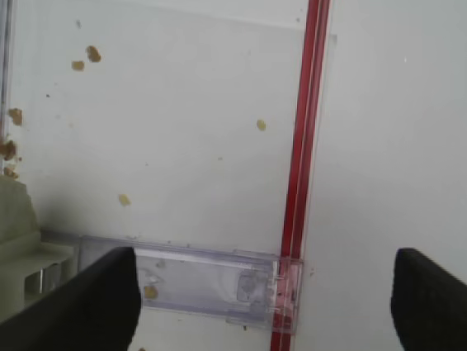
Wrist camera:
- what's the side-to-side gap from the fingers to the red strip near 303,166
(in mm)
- Roughly 19mm right for the red strip near 303,166.
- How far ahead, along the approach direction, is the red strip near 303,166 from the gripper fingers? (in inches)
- 3.6in.
